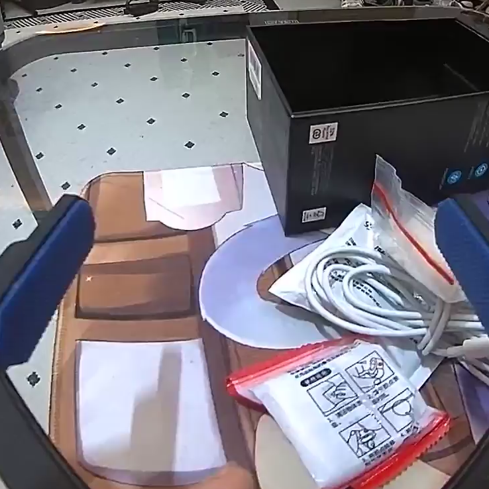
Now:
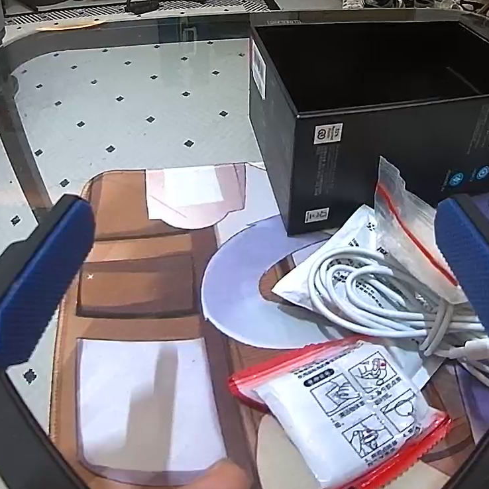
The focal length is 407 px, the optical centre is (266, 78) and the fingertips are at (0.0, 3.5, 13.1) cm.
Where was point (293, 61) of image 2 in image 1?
[289, 61]
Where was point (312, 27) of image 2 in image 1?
[308, 26]
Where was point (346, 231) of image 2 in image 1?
[343, 230]
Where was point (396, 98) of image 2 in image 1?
[392, 96]
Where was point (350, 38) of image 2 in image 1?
[347, 36]
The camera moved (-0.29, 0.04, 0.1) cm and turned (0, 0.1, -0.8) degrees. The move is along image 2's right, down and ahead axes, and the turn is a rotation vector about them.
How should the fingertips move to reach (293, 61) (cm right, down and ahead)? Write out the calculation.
In image 1: (289, 61)
Lens distortion: small
With the camera's turn undone = (289, 61) rotated by (0, -0.1, 0.8) degrees = (289, 61)
Shift in x = 289 - 293 = -4 px, too small to triangulate
Estimated depth ≈ 28.4 cm
Right of the camera = (x - centre x) × depth / focal length = (293 - 266) × 28.4 / 407 = 1.9 cm
Down from the camera = (y - centre y) × depth / focal length = (61 - 78) × 28.4 / 407 = -1.2 cm
From the fingertips = (right, down, depth) - fingertips = (1.9, -1.2, 28.4) - (0.0, 3.5, 13.1) = (1.9, -4.7, 15.3) cm
Would closing now pinch that exact spot? no
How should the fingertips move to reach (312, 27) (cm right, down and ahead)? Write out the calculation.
In image 1: (308, 26)
Lens distortion: small
With the camera's turn undone = (308, 26) rotated by (0, -0.1, 0.8) degrees = (308, 27)
Shift in x = 308 - 312 = -4 px, too small to triangulate
Estimated depth ≈ 27.5 cm
Right of the camera = (x - centre x) × depth / focal length = (312 - 266) × 27.5 / 407 = 3.1 cm
Down from the camera = (y - centre y) × depth / focal length = (27 - 78) × 27.5 / 407 = -3.4 cm
From the fingertips = (right, down, depth) - fingertips = (3.1, -3.4, 27.5) - (0.0, 3.5, 13.1) = (3.1, -6.9, 14.4) cm
Would closing now pinch that exact spot? no
